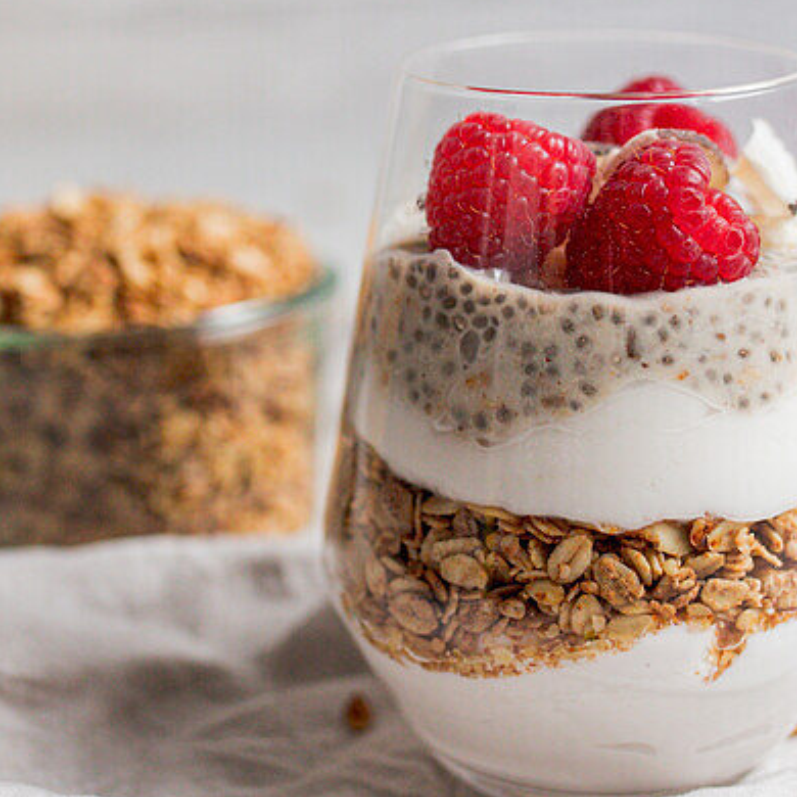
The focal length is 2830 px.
From the camera, how far is the fresh raspberry at [659, 227] (centimeters)? A rough figure will do. Number only.
Answer:
38
So how far away from us is the surface at [726, 724] in this picture (centimeters)? A rough figure will do. Number only.
Answer:
41
Next, the distance between the stemless wine glass at [605, 417] and the fresh raspberry at [659, 227]. [centimeters] A rough figure will do. Number only.
Answer:
3
Camera distance of the stemless wine glass (centimeters)? A rough figure will do. Number only.
Answer:
38
depth from camera for the surface at [683, 612]
[centimeters] A rough figure will do. Number only.
Answer:
39
